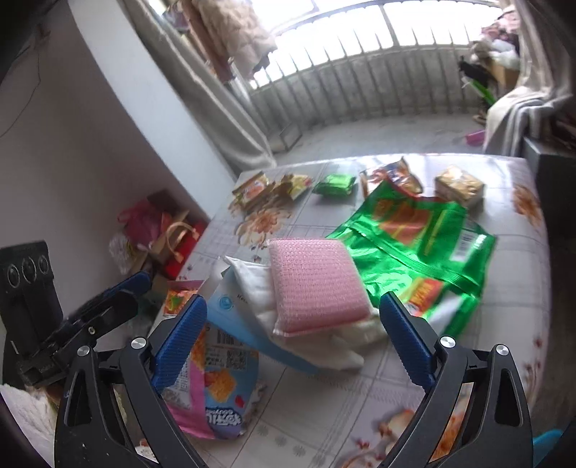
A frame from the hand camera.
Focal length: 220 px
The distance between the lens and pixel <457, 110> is 122.5 cm.
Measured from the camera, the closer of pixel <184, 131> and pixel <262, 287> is pixel <262, 287>.
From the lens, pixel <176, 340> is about 7.4 cm away.
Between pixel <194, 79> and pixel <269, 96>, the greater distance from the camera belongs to pixel <269, 96>.
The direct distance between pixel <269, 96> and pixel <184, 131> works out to 126.0 cm.
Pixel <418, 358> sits 6.3 cm from the camera.
